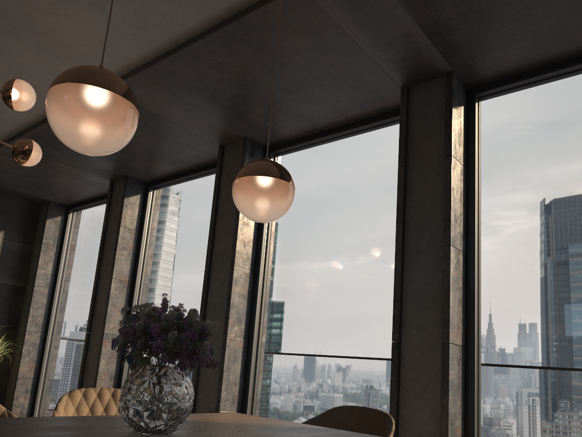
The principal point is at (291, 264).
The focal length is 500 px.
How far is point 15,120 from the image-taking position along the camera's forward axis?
15.4ft

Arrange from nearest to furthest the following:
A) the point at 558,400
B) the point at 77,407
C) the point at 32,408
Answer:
the point at 77,407
the point at 558,400
the point at 32,408

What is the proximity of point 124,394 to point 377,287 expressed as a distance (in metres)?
2.56

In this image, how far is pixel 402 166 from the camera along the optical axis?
344 cm

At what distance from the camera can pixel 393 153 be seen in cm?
387

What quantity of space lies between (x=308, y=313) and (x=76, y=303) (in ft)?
12.5

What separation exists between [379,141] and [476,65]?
92 cm

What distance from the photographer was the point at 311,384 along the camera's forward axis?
391 centimetres

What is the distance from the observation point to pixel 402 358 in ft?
10.4

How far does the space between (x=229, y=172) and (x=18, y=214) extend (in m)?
3.95

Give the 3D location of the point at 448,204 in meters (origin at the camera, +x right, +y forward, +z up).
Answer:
(0.99, 3.17, 0.38)

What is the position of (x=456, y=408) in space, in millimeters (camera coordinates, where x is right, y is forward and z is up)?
(983, 2988, -858)

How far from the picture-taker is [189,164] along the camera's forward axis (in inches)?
209

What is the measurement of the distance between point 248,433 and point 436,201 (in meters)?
2.19

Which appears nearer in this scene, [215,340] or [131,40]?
[131,40]

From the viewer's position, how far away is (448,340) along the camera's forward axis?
299cm

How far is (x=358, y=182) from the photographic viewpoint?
4.02 meters

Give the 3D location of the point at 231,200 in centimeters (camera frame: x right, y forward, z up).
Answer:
(-55, 456, 59)

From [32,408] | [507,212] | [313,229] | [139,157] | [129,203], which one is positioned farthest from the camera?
[32,408]

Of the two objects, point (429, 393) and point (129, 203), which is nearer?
point (429, 393)

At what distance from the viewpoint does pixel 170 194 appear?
5.67 metres

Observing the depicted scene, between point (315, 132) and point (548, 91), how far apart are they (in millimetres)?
1844

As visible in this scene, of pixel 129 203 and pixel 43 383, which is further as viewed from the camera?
pixel 43 383
